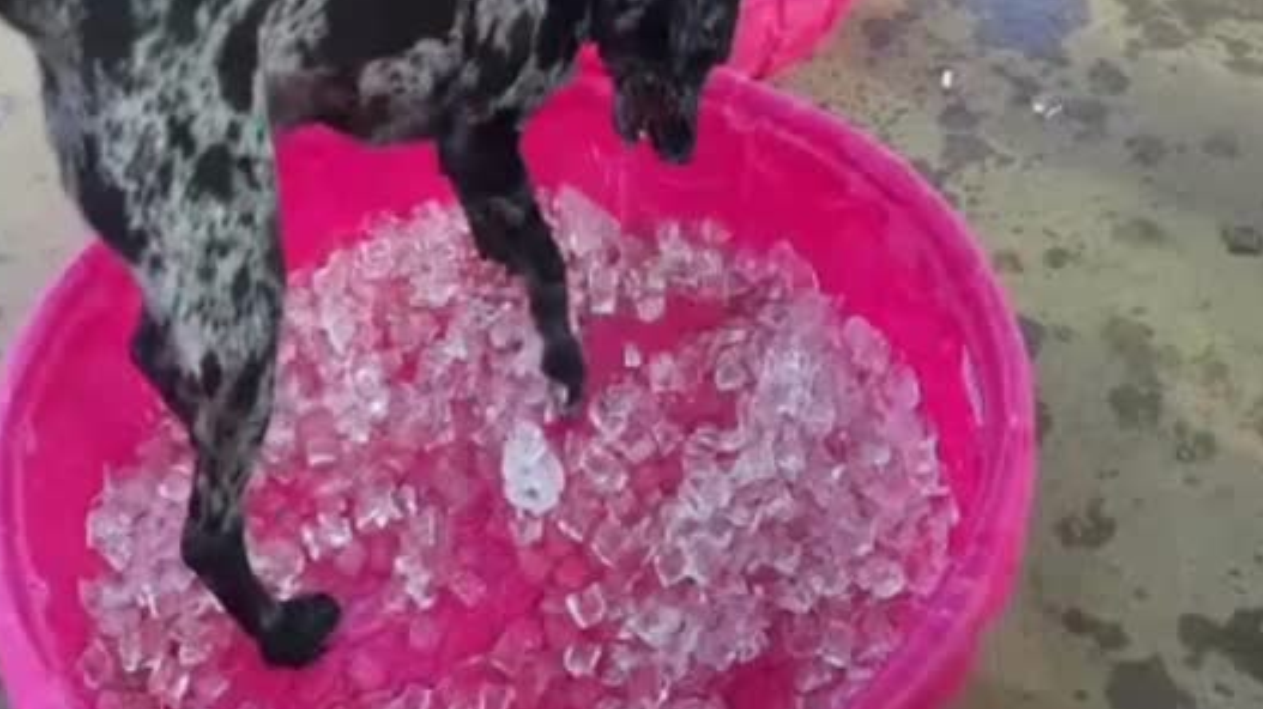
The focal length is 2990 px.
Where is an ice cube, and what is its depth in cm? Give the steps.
Position in the image: (530, 470)
Edges: (521, 422), (540, 513)
Size in pixels = √((540 − 521)² + (513 − 422)²) = 93 px
Actual size ≈ 7.5 cm
Depth = focal length × actual size ÷ size in pixels = 2990 × 7.5 ÷ 93 = 241.1 cm
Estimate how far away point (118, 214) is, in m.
1.88
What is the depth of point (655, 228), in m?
2.62
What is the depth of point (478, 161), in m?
2.17
